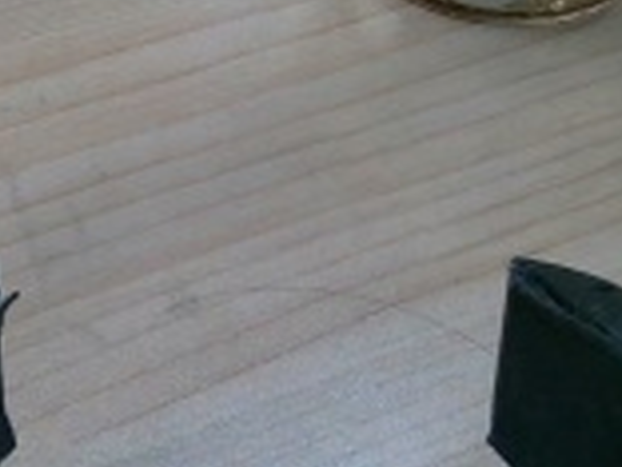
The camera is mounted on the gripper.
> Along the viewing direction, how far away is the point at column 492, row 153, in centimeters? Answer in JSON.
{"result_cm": 17.3}
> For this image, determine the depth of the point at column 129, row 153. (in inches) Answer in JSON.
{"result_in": 6.4}
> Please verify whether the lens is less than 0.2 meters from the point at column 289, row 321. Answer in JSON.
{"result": true}
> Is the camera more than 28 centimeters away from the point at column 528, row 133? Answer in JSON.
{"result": false}
